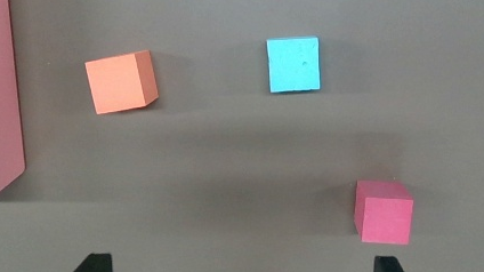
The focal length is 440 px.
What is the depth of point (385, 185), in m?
0.574
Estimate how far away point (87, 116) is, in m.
0.577
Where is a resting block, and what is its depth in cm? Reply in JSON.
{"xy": [385, 202], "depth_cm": 53.0}
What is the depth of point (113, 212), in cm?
60.0
